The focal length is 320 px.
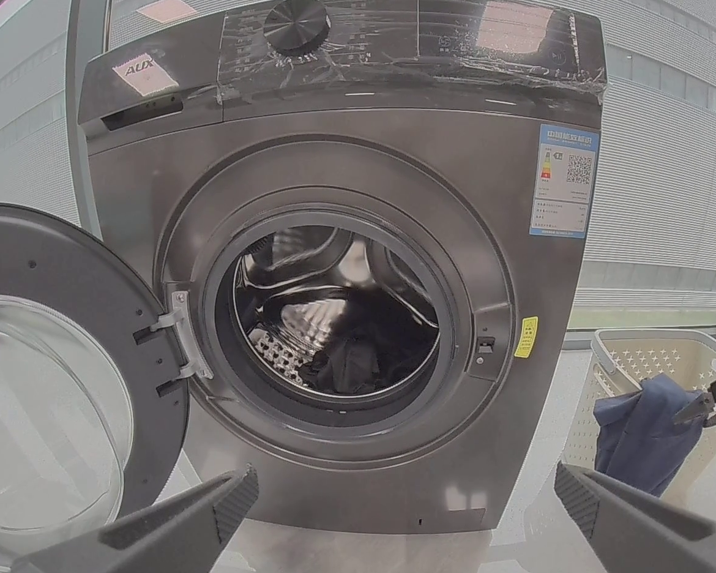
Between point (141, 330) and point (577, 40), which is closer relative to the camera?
point (577, 40)

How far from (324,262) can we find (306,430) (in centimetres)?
32.5

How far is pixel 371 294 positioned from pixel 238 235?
1.166ft

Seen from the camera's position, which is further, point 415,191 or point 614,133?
point 614,133

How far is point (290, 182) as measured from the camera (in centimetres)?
31.7

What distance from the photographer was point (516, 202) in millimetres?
281

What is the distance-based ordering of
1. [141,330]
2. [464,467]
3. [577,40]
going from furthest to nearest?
[464,467], [141,330], [577,40]

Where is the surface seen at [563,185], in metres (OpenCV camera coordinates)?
(0.199, -0.104, 0.267)

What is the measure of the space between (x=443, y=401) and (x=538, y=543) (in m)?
0.442

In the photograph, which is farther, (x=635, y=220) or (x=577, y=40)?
(x=635, y=220)

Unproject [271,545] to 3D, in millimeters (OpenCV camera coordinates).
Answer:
(-190, 512, 513)

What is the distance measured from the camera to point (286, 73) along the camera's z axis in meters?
0.262

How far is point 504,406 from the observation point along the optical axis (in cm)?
37.0

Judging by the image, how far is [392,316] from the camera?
2.124 feet

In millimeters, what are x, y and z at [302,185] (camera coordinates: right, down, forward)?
(-58, -102, 317)

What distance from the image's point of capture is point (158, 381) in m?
0.353

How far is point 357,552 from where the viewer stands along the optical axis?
0.497 m

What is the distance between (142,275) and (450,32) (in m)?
0.433

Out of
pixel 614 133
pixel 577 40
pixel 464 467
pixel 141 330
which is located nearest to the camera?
pixel 577 40

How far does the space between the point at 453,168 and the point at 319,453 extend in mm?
434

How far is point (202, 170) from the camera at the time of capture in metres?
0.313

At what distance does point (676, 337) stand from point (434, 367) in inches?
26.98

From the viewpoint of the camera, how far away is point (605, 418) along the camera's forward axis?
40.3cm
